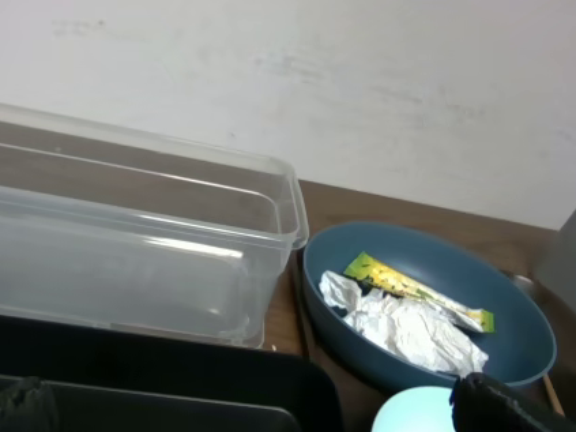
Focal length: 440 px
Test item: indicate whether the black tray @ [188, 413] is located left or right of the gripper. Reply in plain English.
With respect to the fingers, the black tray @ [188, 413] is located on the left.
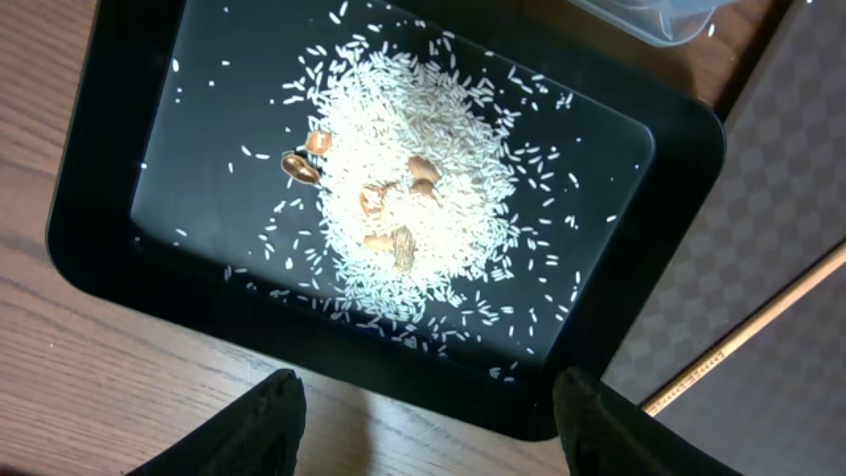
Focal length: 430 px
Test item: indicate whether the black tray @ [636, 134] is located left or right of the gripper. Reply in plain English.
With respect to the fingers, the black tray @ [636, 134] is located on the right.
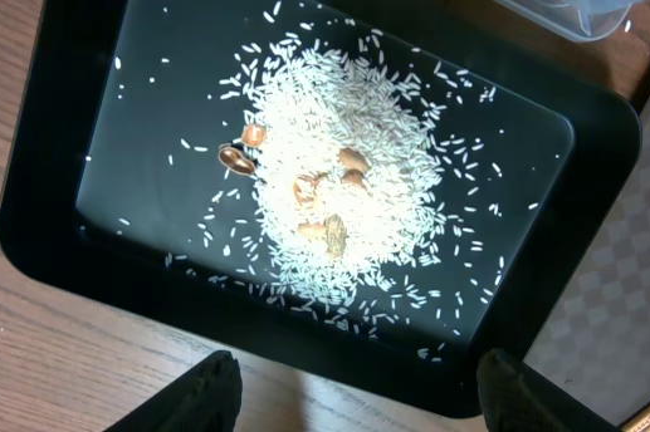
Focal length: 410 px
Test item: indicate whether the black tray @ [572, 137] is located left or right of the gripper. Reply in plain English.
With respect to the fingers, the black tray @ [572, 137] is located on the right.
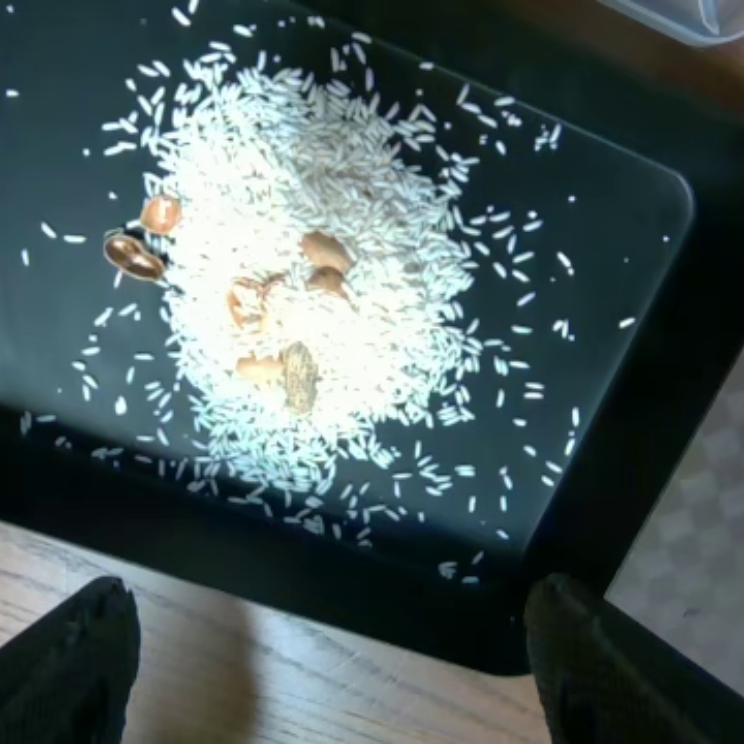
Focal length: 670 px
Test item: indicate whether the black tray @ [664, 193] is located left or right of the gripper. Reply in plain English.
With respect to the fingers, the black tray @ [664, 193] is located on the right.
